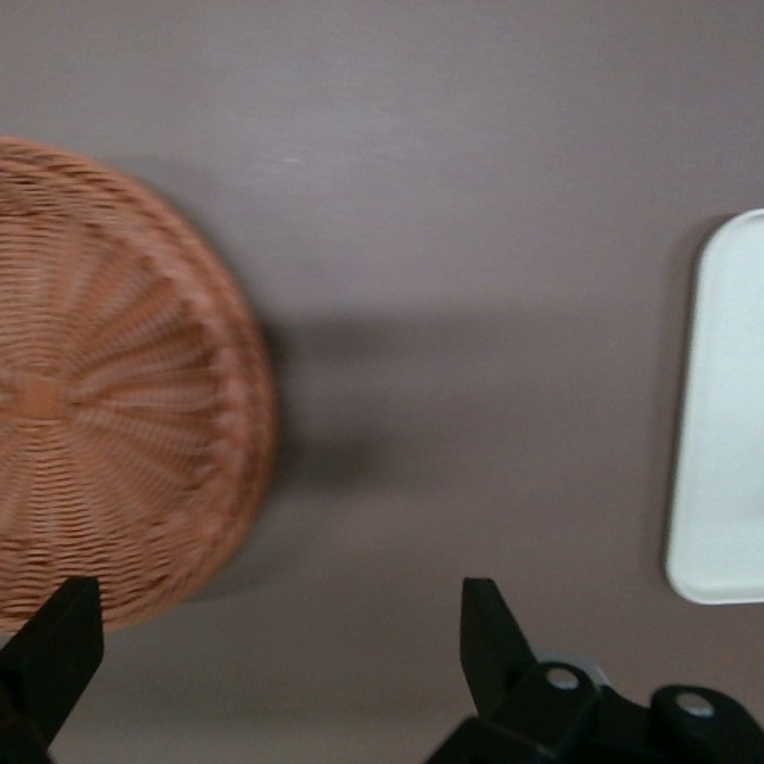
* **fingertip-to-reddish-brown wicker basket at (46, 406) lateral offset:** left by 16.6 centimeters
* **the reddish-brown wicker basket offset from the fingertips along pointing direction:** 22.9 centimeters
